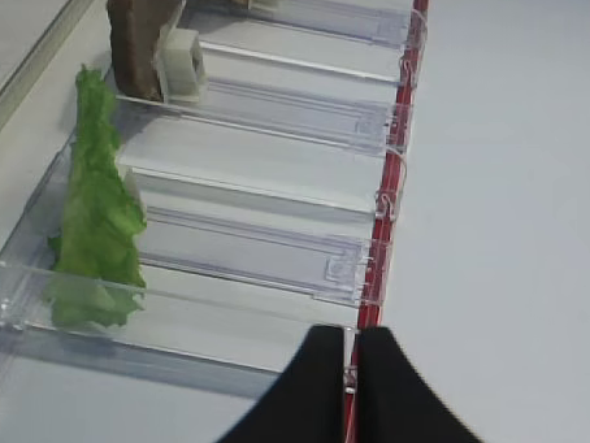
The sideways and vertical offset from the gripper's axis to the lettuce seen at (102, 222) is 4 inches to the left and 1 inch down.
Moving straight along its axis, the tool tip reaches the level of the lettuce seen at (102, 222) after 6 inches.
